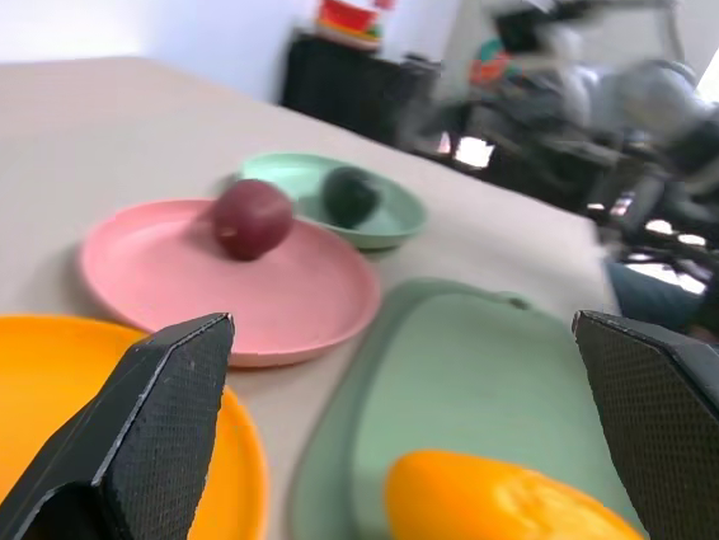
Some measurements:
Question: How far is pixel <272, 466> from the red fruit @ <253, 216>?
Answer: around 19.6cm

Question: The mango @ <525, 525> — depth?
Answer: around 16.7cm

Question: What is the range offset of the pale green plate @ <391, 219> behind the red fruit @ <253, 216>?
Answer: around 14.8cm

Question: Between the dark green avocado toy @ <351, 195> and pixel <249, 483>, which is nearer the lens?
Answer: pixel <249, 483>

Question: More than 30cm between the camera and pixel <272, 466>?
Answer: no

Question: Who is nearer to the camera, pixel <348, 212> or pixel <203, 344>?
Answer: pixel <203, 344>

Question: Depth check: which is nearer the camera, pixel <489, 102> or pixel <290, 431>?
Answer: pixel <290, 431>

